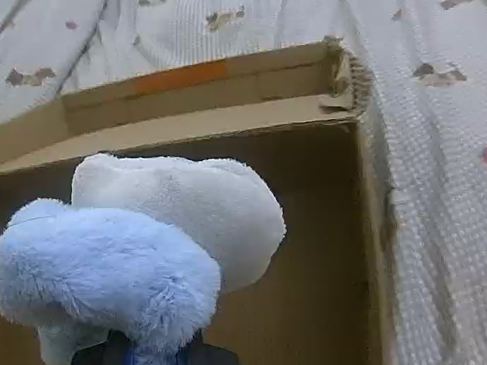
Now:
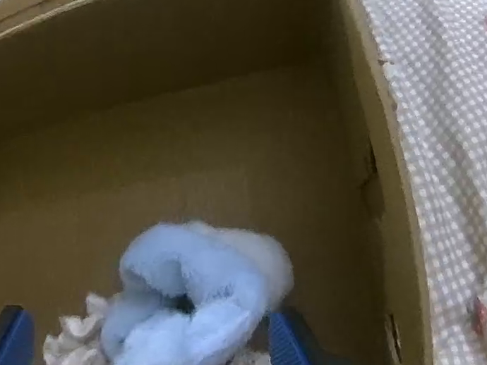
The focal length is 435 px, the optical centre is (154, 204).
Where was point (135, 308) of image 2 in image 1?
hidden
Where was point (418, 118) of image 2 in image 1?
[414, 233]
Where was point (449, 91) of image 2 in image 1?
[442, 214]
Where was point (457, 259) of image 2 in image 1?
[428, 343]
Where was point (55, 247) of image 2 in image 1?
hidden
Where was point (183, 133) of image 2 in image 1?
hidden
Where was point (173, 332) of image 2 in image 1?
out of view
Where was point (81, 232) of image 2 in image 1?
hidden
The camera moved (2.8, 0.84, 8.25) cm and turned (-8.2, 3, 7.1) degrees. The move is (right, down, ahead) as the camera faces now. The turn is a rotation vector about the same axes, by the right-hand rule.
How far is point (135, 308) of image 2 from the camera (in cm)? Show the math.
In image 1: hidden, so can't triangulate
Depth by eye ≈ 21.1 cm
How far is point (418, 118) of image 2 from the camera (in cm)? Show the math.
In image 1: (414, 233)
Lens distortion: too large to triangulate
Depth by eye ≈ 22.6 cm
